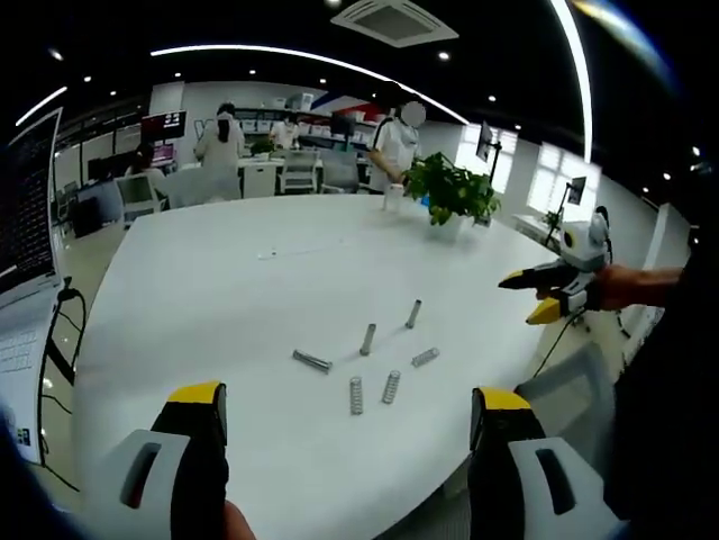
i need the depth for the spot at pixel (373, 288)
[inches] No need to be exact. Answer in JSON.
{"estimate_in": 20}
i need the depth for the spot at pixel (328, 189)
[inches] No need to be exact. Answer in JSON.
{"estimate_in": 83}
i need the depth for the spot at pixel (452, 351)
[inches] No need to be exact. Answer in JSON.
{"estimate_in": 15}
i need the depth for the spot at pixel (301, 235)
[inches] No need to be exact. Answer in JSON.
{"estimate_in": 28}
